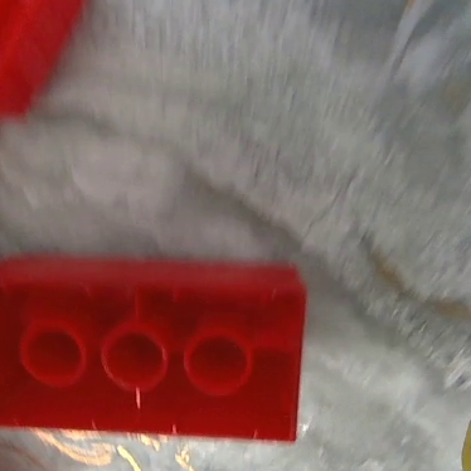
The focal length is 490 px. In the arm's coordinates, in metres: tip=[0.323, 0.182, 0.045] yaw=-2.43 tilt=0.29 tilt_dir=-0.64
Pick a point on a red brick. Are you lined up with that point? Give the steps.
Red brick: pixel (135, 349)
Spot straight below the gripper: (225, 426)
Offset right in the image ≈ -0.018 m
Offset up in the image ≈ 0.016 m
Image right, in the arm's axes = (cos(yaw), sin(yaw)) = (cos(-2.43), sin(-2.43)) = (-0.757, -0.653)
Image up, in the arm's axes = (-sin(yaw), cos(yaw)) = (0.653, -0.757)
Move = offset right * image right + offset up * image up = -0.018 * (-0.757, -0.653) + 0.016 * (0.653, -0.757) = (0.024, 0.000) m
New position = tip + move = (0.323, 0.182) + (0.024, 0.000) = (0.347, 0.182) m
Distance to move = sqrt(0.024^2 + 0.000^2) = 0.024 m
Lined up (within 0.02 m)? 0.024 >= 0.02, so no
